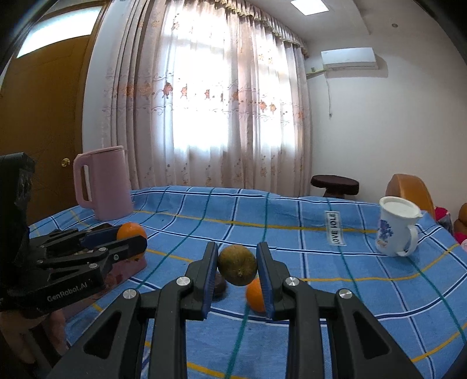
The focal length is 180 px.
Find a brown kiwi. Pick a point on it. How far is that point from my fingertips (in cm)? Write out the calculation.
Where the fingertips would meet: at (236, 250), depth ≈ 12.9 cm
Brown kiwi: at (237, 266), depth ≈ 10.8 cm
Ahead = object depth − fingertip depth = 10.8 − 12.9 = -2.1 cm
Right of the fingertips ≈ 0.0 cm
Down from the fingertips ≈ 0.5 cm
Total distance = √(ahead² + right² + down²) = √((-2.1)² + 0.0² + 0.5²) = 2.2 cm
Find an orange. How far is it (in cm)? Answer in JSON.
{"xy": [253, 294], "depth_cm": 18.3}
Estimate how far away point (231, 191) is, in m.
0.475
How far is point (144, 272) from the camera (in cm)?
24.4
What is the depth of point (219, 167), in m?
1.445
